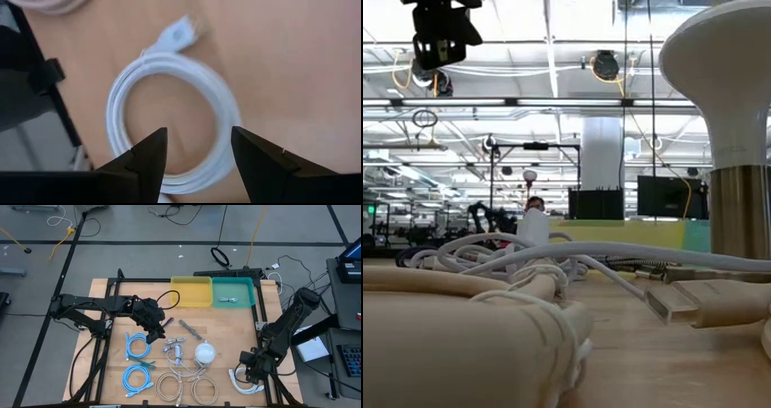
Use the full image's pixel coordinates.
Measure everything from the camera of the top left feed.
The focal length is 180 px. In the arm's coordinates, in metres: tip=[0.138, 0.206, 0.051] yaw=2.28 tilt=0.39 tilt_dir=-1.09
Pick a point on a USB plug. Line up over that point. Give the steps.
USB plug: pixel (183, 33)
Going straight down, the gripper lands at: (215, 109)
Offset right in the image ~ -0.029 m
Offset up in the image ~ 0.062 m
Image right, in the arm's axes = (cos(yaw), sin(yaw)) = (cos(2.28), sin(2.28)) = (-0.651, 0.759)
Image up, in the arm's axes = (-sin(yaw), cos(yaw)) = (-0.759, -0.651)
Move = offset right * image right + offset up * image up = -0.029 * (-0.651, 0.759) + 0.062 * (-0.759, -0.651) = (-0.028, -0.062) m
Goal = tip + move = (0.138, 0.206) + (-0.028, -0.062) = (0.110, 0.144) m
Length of the move = sqrt((-0.028)**2 + (-0.062)**2) = 0.068 m
Lined up already (within 0.02 m)? 0.068 >= 0.02, so no
